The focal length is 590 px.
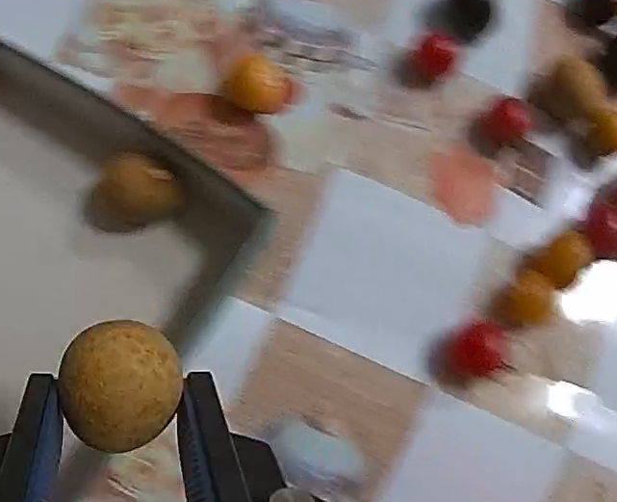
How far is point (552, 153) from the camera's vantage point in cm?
24.2

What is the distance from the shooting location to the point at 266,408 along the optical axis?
0.211m

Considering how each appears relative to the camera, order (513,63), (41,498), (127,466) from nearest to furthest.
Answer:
(41,498) → (127,466) → (513,63)

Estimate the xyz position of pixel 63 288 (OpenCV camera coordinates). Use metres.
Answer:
(-0.093, 0.015, 0.211)

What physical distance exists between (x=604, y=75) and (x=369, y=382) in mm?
182

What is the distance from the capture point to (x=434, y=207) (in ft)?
0.763

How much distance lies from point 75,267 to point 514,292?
168mm

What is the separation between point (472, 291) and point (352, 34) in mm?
118

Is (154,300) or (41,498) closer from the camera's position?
(41,498)

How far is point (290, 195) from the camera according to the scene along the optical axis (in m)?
0.230

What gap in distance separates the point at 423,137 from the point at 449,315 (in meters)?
0.071

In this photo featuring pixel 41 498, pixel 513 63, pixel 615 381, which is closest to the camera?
pixel 41 498

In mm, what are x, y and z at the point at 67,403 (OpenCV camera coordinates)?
(-45, 30, 104)

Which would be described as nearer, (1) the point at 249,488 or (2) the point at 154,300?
(1) the point at 249,488

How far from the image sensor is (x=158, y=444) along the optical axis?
20.5 centimetres

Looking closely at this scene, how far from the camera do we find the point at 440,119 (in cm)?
24.1

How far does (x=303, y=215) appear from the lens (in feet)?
0.749

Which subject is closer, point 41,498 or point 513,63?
point 41,498

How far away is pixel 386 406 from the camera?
21.5 cm

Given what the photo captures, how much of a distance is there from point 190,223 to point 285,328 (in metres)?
0.054

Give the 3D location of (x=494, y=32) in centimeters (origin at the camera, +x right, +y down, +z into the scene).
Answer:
(9.2, -9.7, 25.3)

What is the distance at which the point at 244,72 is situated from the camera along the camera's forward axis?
0.722 feet

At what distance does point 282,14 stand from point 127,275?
0.131 metres
